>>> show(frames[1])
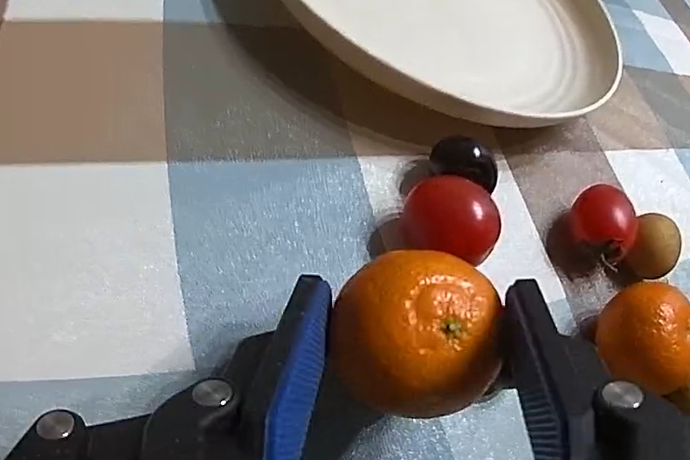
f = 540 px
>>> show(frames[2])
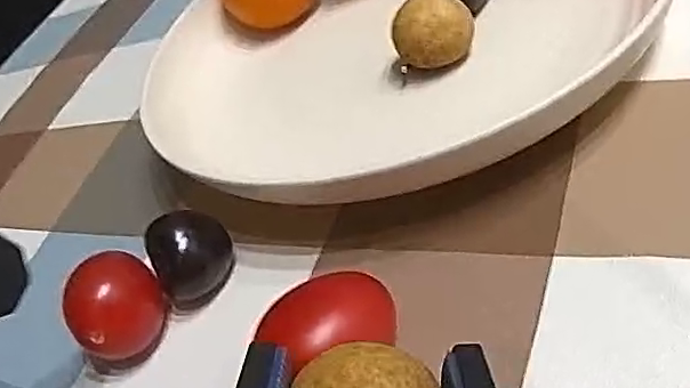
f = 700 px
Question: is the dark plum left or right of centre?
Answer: Left

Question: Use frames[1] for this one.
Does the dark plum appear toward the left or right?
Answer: Right

